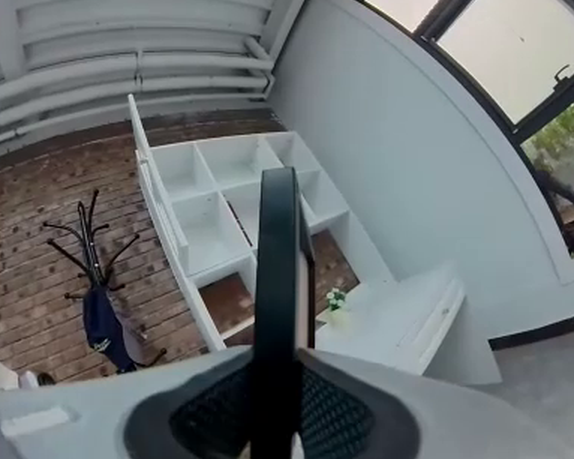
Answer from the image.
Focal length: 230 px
distance camera the spot at (159, 257)
A rough figure will do. -> ~108 centimeters
Looking at this photo, what's the depth of the spot at (180, 110)? A rough figure will do. -> ~162 centimeters
what depth is the spot at (156, 246) at
A rough figure will do. -> ~110 centimeters
